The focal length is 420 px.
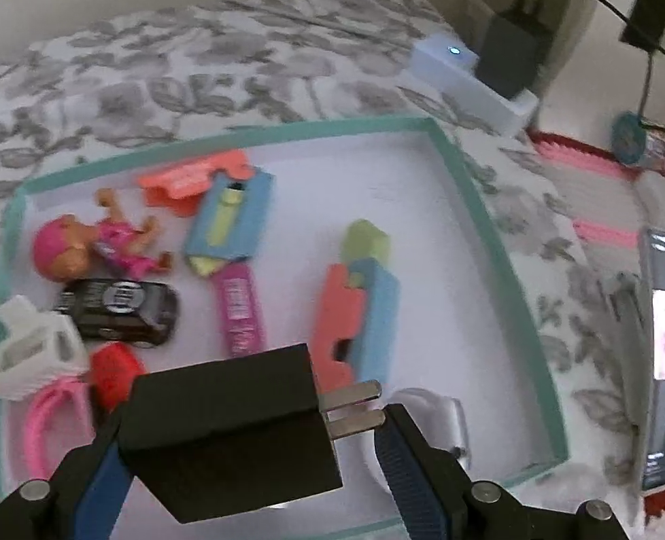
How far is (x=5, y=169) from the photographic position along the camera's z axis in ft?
0.866

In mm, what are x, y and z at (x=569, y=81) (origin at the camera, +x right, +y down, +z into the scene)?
(215, -165, 299)

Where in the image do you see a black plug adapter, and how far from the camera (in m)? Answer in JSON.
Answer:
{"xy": [235, 437], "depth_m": 0.088}

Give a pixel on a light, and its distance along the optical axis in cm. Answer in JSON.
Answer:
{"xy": [455, 51], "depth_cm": 32.6}

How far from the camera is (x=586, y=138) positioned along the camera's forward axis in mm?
345

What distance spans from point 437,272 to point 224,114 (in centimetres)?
19.8

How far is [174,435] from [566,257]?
278 millimetres

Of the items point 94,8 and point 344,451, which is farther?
point 94,8

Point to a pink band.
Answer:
(45,416)

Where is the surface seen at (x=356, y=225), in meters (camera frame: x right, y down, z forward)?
(0.014, -0.025, 0.238)

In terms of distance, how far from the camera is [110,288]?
0.624ft

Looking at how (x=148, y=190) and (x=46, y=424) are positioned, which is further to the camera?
(x=148, y=190)

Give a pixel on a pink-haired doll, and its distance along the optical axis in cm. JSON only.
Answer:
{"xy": [86, 243], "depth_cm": 20.2}

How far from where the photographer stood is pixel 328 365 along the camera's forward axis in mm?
190

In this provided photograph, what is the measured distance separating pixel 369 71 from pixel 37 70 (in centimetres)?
35.1

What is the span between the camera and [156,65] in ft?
1.097

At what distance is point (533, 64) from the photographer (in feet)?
0.884

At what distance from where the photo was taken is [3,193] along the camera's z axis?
0.252 metres

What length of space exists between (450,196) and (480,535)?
9.26 inches

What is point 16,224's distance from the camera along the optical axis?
0.214 m

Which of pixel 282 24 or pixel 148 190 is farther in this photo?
pixel 282 24

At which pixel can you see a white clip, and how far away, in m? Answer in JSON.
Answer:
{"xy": [31, 355], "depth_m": 0.166}

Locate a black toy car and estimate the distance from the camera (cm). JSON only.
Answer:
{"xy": [120, 308], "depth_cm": 18.5}
